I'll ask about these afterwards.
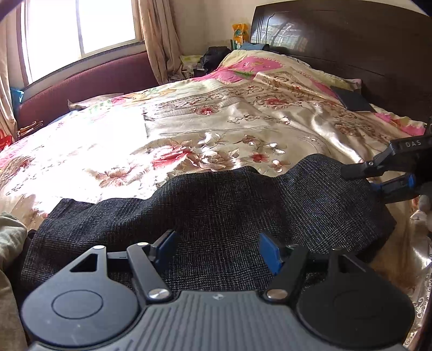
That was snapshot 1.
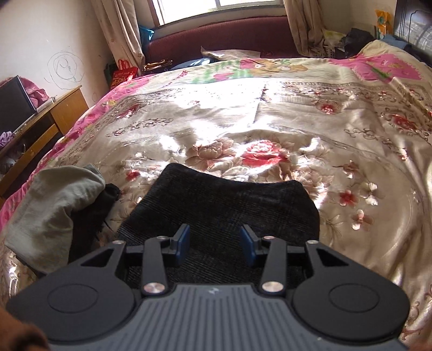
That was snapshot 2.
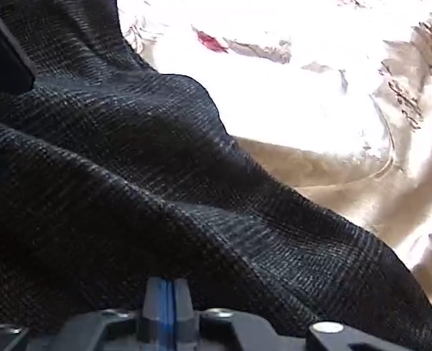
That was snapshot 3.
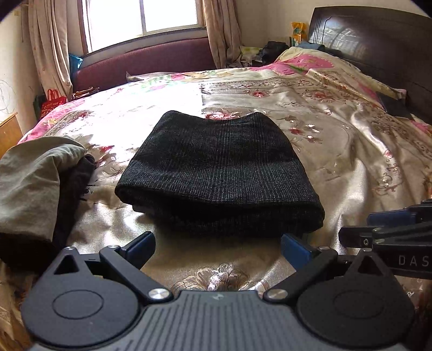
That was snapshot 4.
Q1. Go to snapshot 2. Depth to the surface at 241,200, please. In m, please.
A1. 0.252

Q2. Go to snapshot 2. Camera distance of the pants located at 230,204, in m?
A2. 0.252

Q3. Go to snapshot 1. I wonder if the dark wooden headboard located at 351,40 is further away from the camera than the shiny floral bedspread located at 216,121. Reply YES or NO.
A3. YES

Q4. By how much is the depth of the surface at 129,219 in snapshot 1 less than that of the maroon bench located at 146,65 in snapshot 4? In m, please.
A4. 1.564

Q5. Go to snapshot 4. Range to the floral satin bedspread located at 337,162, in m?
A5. 0.312

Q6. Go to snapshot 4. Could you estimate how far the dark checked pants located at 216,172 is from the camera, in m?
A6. 0.242

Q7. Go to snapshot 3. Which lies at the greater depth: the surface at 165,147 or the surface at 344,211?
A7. surface at 344,211

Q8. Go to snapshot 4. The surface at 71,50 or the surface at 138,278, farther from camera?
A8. surface at 71,50

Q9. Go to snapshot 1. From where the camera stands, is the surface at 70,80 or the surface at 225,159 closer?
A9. surface at 225,159

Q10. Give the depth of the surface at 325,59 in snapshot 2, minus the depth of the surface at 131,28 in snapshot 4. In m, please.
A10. -0.794

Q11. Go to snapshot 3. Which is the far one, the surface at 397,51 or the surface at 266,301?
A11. surface at 397,51

